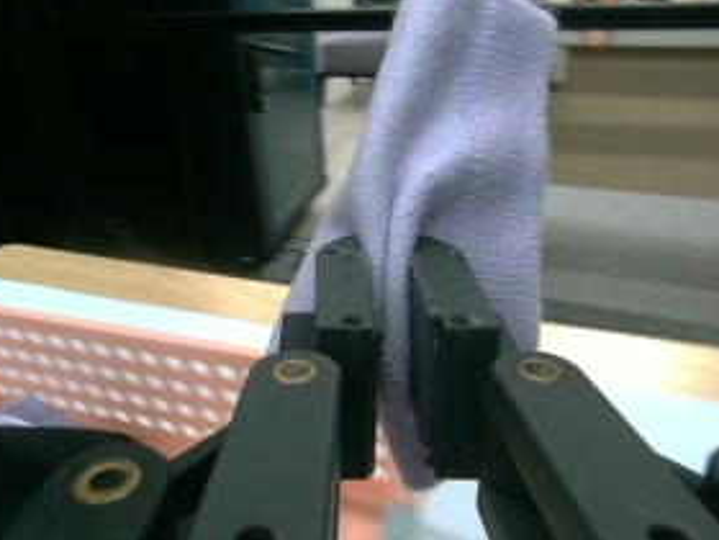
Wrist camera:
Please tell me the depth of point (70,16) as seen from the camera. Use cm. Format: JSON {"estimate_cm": 120.9}
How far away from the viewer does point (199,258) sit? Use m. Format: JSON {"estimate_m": 1.562}
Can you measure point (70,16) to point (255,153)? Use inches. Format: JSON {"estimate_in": 20.2}
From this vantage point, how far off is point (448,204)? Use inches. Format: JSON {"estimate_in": 4.3}
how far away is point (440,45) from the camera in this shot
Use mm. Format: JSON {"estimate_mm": 108}
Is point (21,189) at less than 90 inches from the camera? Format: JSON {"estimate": true}
